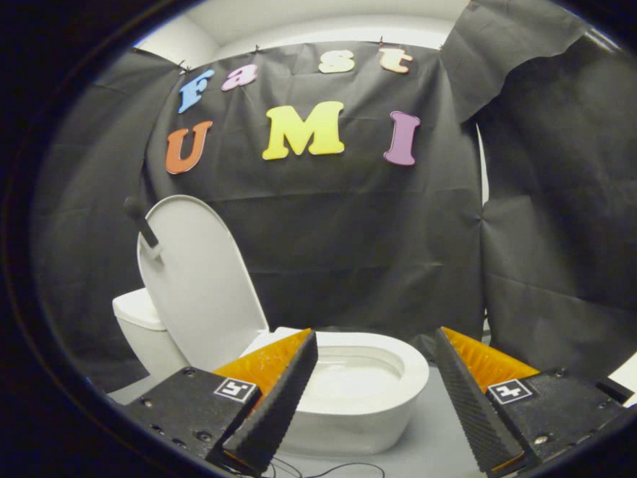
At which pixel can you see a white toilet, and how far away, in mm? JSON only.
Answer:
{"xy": [361, 404], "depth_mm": 295}

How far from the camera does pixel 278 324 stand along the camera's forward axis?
3.948 ft

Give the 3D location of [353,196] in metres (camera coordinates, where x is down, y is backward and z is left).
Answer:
(-0.225, -1.048, -0.157)

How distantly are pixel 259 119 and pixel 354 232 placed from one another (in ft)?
2.80

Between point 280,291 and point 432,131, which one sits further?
point 280,291

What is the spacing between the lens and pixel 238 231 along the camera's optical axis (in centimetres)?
115.2

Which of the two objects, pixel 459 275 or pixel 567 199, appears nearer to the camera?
pixel 567 199

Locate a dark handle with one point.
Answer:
(142, 223)

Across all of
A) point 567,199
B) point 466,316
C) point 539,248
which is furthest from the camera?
point 466,316

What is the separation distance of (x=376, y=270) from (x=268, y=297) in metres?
0.59

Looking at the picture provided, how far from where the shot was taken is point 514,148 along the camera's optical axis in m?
0.55

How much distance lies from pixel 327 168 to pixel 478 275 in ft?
2.97

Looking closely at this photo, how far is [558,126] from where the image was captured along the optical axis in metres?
0.29

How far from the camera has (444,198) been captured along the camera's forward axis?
36.84 inches

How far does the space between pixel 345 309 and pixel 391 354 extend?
0.70 metres

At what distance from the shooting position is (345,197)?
41.50 inches

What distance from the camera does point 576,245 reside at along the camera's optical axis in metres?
0.32

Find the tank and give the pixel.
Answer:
(140, 321)

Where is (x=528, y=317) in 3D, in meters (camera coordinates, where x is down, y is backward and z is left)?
(0.317, -0.495, -0.674)

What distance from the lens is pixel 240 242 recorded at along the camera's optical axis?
1.16 m
